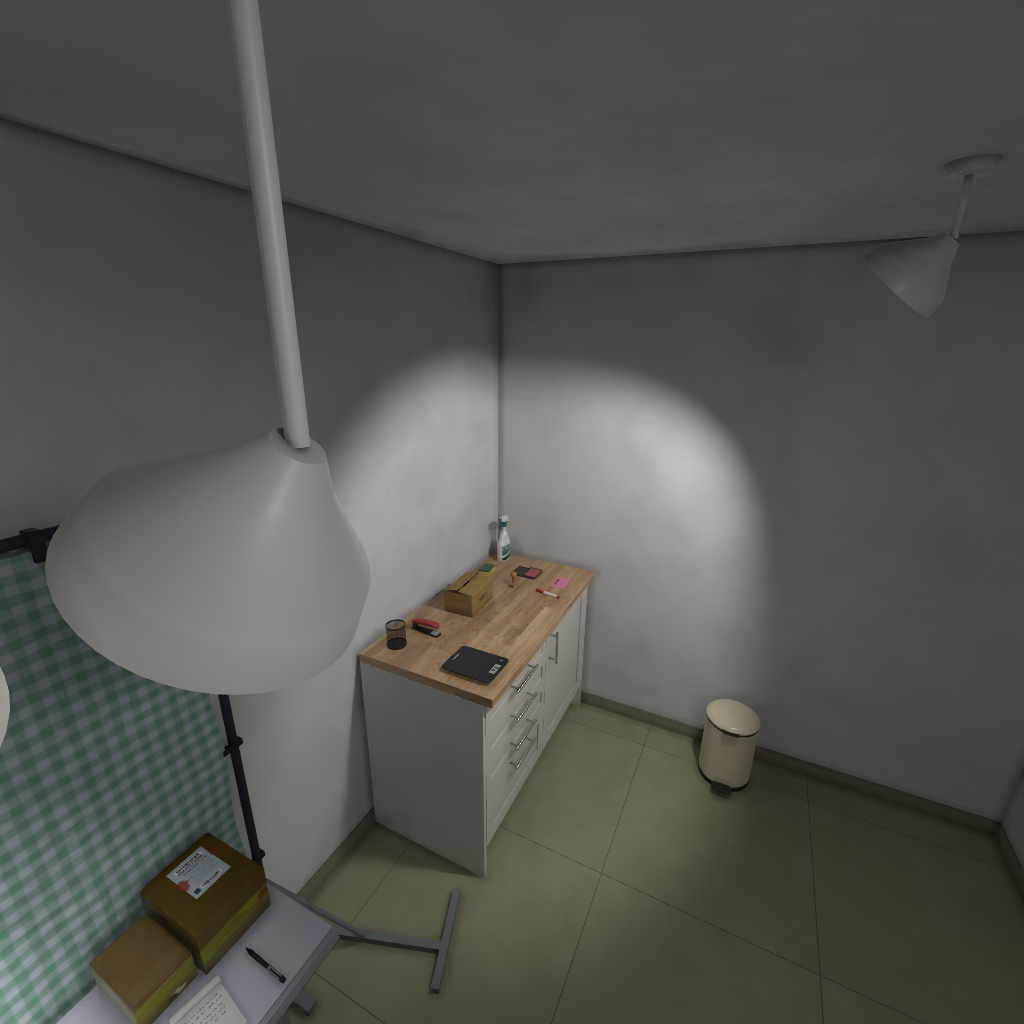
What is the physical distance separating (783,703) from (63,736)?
9.261 ft

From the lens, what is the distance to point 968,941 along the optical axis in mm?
1894

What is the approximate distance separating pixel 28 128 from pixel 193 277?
0.361 m

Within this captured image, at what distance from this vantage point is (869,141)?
999 millimetres

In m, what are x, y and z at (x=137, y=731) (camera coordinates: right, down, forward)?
(-0.857, 0.502, 1.154)

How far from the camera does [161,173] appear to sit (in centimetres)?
117.9

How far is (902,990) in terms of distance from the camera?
1.748 metres

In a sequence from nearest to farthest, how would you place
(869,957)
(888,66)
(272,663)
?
1. (272,663)
2. (888,66)
3. (869,957)

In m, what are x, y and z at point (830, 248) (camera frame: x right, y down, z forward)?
(1.253, -1.037, 1.984)

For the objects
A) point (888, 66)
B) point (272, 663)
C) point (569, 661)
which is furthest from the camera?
point (569, 661)

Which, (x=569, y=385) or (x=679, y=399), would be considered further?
(x=569, y=385)

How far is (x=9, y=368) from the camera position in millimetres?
995

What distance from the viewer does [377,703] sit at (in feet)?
6.861

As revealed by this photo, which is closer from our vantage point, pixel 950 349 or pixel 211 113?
pixel 211 113

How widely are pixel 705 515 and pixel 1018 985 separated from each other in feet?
6.463

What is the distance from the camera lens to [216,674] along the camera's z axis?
31.7cm

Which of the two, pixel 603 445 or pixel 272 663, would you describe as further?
pixel 603 445

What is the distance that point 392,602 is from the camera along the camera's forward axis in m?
2.226

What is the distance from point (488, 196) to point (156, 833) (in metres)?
1.853

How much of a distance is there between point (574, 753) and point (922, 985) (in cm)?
150.9

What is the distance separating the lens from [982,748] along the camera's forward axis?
2234 mm

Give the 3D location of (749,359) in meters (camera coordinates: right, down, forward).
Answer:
(1.043, -0.670, 2.215)

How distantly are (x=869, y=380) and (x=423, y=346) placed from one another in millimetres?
1839
